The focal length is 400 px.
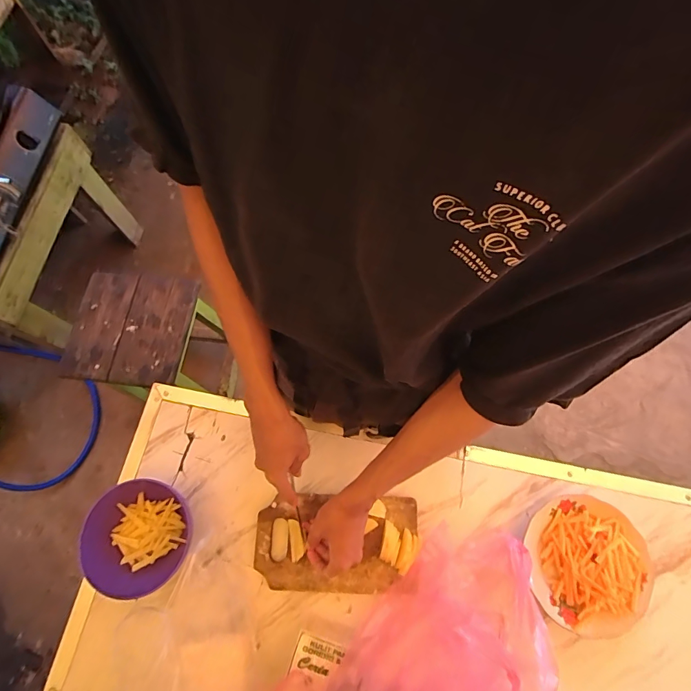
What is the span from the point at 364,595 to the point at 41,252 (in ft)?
4.08

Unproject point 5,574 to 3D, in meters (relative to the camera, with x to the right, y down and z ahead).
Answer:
(-1.085, 0.731, 1.263)

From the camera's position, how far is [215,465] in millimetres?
654

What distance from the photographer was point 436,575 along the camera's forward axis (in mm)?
563

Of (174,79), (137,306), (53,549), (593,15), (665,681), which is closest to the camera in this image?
(593,15)

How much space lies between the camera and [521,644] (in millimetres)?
484

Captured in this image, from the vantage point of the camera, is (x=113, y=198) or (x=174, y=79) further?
(x=113, y=198)

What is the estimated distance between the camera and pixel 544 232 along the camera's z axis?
20.0 cm

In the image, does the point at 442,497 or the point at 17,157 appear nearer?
the point at 442,497

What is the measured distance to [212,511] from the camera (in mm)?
633

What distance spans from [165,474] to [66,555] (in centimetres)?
103.6

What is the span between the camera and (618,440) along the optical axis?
1363mm

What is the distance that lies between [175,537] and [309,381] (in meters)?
0.36

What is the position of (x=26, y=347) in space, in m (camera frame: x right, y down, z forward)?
(-1.243, 0.006, 1.539)

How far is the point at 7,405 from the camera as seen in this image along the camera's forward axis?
1.42 metres

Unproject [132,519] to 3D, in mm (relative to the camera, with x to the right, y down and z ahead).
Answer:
(-323, 264, 600)

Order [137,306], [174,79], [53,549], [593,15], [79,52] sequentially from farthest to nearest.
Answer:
[79,52] → [53,549] → [137,306] → [174,79] → [593,15]

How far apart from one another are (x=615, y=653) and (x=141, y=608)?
664 millimetres

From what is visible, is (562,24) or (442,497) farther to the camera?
(442,497)

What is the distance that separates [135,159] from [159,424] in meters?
1.58

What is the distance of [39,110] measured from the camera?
111.0 centimetres

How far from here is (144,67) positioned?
268 millimetres

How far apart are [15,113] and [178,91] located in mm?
1220
